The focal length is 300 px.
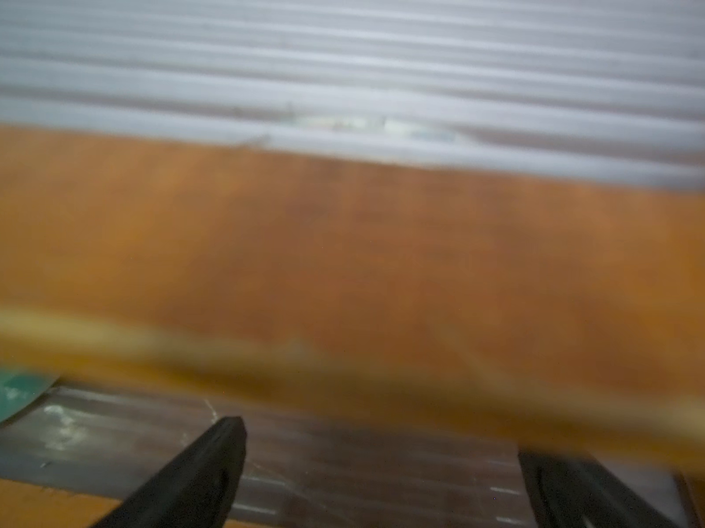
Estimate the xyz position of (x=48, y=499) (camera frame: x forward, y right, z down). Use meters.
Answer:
(0.128, -0.124, 0.090)

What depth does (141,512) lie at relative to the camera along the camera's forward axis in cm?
6.3

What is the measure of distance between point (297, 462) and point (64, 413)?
0.398 feet

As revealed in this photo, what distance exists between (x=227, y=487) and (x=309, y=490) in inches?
2.52

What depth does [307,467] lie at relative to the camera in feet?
0.478

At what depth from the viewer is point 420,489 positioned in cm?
13.9

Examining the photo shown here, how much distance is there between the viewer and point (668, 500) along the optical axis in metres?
0.132

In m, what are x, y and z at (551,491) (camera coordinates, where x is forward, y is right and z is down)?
(0.076, 0.054, 0.058)

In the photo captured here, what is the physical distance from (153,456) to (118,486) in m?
0.017

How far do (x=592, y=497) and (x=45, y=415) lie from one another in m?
0.229

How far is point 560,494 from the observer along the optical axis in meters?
0.073

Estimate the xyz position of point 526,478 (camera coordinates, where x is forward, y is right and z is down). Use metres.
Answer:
(0.090, 0.055, 0.063)

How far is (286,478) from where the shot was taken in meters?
0.145

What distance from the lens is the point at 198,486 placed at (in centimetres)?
8.1

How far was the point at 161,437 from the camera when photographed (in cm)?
15.5

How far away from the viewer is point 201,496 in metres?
0.083
